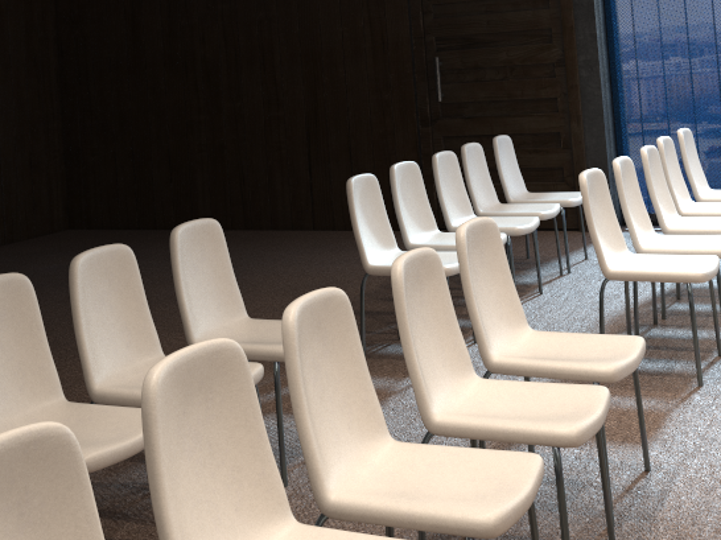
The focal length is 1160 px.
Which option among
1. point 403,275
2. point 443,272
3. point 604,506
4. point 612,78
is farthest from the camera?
point 612,78

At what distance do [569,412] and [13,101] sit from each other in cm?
862

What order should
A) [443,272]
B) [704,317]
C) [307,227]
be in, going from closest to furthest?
[443,272] < [704,317] < [307,227]

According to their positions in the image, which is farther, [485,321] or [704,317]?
[704,317]

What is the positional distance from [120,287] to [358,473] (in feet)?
4.81

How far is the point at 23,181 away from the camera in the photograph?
11091 mm

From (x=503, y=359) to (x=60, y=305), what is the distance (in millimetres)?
4593

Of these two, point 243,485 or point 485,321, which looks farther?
point 485,321

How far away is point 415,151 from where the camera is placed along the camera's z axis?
395 inches

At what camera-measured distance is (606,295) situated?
7.19 meters

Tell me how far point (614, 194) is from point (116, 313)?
20.2 ft

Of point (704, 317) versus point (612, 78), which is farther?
point (612, 78)

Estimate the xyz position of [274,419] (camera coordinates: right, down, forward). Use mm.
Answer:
(-371, 614, 5149)

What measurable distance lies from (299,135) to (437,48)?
1.54m

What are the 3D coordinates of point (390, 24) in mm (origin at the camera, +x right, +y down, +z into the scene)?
(272, -2093, 9894)

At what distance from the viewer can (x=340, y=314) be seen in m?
3.16

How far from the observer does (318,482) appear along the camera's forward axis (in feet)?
9.45

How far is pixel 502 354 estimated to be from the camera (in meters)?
4.08

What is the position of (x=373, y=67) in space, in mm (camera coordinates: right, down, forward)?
(121, -1735, 10039)

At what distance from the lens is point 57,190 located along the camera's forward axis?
11.6 metres

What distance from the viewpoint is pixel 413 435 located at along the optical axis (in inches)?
191

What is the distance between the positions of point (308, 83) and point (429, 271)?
22.6 ft

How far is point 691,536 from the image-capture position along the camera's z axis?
3.79 metres
